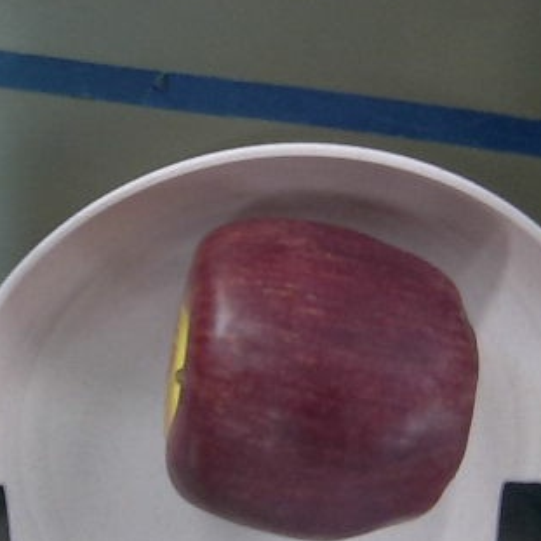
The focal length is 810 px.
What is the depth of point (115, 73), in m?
0.221
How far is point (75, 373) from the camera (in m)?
0.238
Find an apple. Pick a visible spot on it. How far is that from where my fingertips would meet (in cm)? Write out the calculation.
Where the fingertips would meet: at (250, 509), depth ≈ 15.9 cm
Apple: at (326, 366), depth ≈ 16.5 cm
Forward = object depth - fingertip depth = 16.5 - 15.9 = 0.6 cm
Right of the fingertips ≈ 1.6 cm
Down from the fingertips ≈ -2.8 cm
Total distance = sqrt(forward^2 + right^2 + down^2) = sqrt(0.6^2 + 1.6^2 + (-2.8)^2) = 3.3 cm
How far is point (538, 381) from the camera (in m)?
0.232
